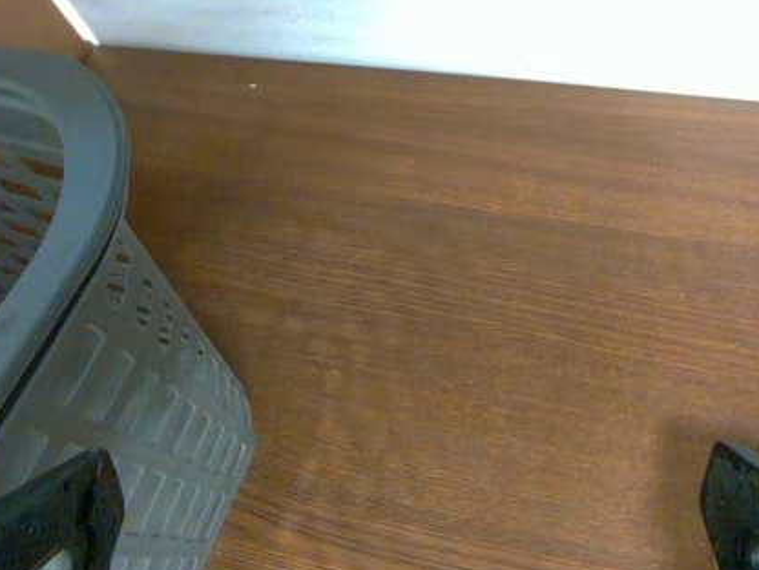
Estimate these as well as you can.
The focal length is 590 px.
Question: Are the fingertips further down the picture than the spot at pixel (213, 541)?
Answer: No.

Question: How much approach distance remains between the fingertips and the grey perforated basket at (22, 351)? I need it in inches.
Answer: That'd be 2.1 in.

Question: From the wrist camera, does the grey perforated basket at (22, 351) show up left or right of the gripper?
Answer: Confirmed: left.

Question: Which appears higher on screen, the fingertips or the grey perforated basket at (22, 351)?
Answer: The grey perforated basket at (22, 351) is higher in the 2D image.

